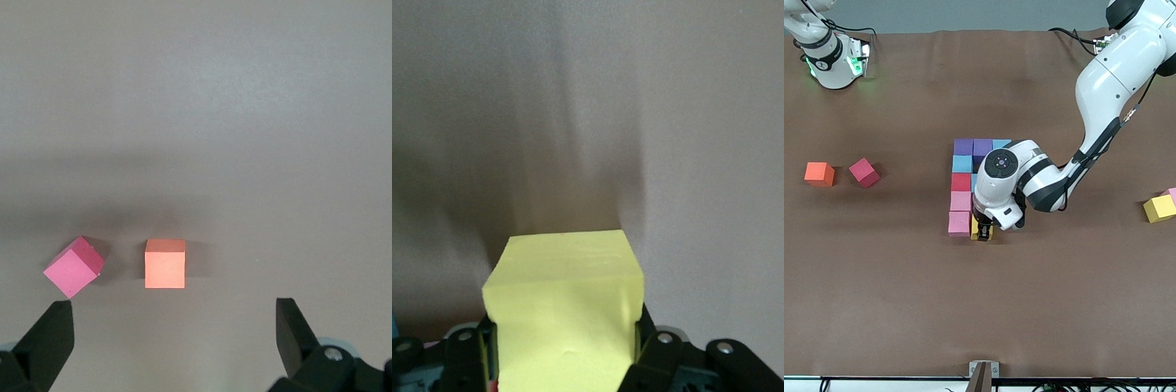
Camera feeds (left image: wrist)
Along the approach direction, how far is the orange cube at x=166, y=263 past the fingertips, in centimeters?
35.4 centimeters.
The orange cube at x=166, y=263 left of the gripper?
Yes
